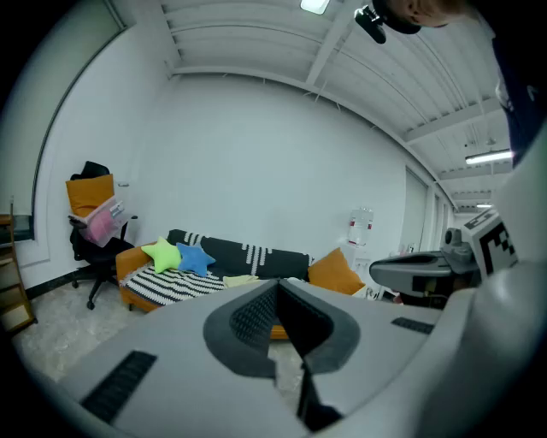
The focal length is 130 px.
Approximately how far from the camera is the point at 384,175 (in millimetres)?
1571

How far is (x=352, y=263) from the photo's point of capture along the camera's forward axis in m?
1.214

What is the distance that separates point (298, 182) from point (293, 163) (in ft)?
0.725

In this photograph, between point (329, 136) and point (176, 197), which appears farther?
point (329, 136)

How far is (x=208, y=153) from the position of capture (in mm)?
1212

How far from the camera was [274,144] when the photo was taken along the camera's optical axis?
1321 millimetres

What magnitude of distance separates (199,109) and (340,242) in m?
2.398

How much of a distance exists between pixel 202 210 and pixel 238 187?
1.452ft

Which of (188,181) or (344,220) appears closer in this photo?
(188,181)

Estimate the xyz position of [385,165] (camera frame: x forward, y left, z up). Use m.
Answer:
(1.580, -1.743, 0.840)

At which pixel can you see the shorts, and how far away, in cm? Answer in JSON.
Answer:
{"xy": [239, 280], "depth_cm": 102.1}

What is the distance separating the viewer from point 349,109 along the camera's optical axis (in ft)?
4.850

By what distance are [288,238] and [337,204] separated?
2.319 feet

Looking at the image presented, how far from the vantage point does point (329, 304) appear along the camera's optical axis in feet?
0.214

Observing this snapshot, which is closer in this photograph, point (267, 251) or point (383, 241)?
point (267, 251)

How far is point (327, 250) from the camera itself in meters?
1.435

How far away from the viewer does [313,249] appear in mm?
1406

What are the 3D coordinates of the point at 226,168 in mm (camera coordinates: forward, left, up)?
(1250, 506, 530)
